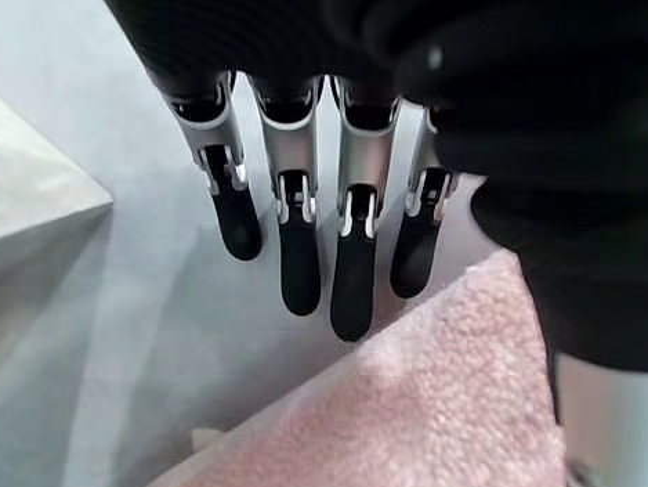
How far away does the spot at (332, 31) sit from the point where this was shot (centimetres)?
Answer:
7.5 centimetres
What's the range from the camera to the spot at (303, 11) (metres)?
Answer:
0.075 metres
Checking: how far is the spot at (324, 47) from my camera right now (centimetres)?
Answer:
8.2 centimetres
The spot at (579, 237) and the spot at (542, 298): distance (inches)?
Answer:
0.6 inches
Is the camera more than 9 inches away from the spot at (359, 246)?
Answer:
no
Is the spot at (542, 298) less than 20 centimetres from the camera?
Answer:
yes
